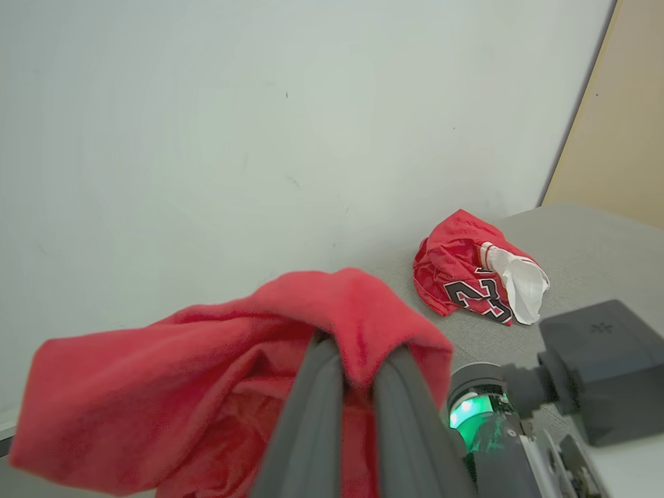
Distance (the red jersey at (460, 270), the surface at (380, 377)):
46.1 cm
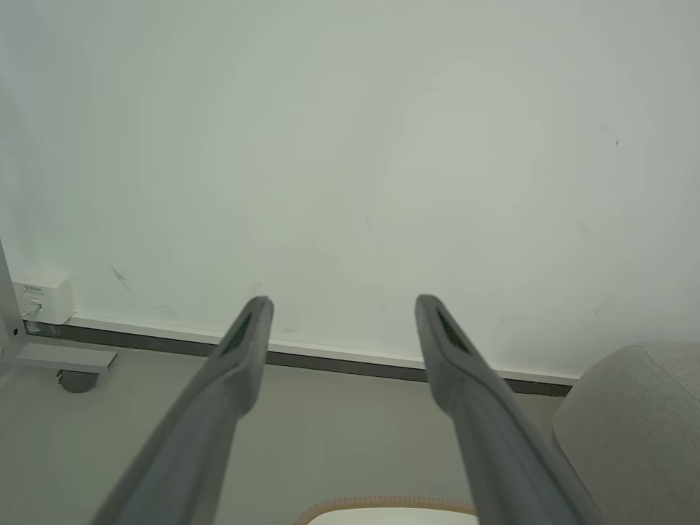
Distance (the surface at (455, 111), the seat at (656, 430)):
55.3 cm
